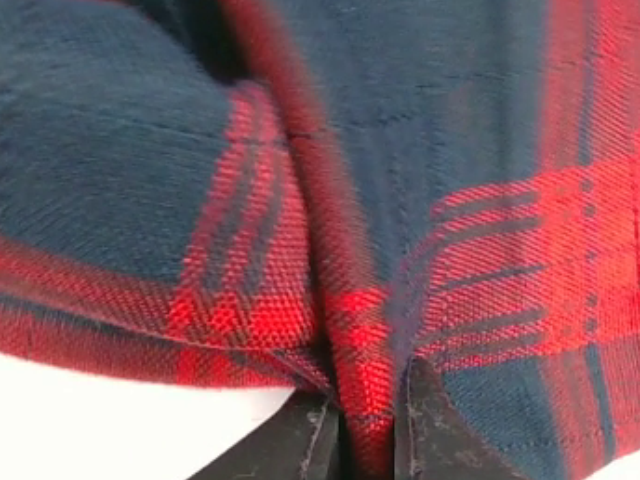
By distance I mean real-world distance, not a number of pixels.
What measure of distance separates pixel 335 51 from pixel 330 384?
5.9 cm

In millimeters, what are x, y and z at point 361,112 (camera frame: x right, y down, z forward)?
(8, -23, 130)

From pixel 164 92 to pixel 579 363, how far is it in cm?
10.7

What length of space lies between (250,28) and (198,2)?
1.1cm

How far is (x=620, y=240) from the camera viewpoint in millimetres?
159

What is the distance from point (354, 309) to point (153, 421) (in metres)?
0.081

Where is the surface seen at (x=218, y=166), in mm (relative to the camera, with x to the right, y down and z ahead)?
(-15, -11, 116)

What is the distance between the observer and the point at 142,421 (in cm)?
17.3

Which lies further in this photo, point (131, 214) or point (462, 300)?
point (462, 300)

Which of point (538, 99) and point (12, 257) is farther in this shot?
point (538, 99)

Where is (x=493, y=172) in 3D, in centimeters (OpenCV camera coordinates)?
(3.6, -1.4, 14.8)

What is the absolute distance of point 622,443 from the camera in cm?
16.6

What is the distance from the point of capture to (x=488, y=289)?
149 millimetres

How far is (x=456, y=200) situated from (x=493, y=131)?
0.017m

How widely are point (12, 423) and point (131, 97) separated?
0.289 ft

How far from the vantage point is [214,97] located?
11.9 cm

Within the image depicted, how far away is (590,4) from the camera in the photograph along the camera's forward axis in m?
0.154

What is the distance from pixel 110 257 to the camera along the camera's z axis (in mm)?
115

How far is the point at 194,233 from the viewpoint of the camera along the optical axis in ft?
0.374

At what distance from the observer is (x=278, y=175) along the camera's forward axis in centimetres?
11.7

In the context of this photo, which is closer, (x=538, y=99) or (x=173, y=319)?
(x=173, y=319)
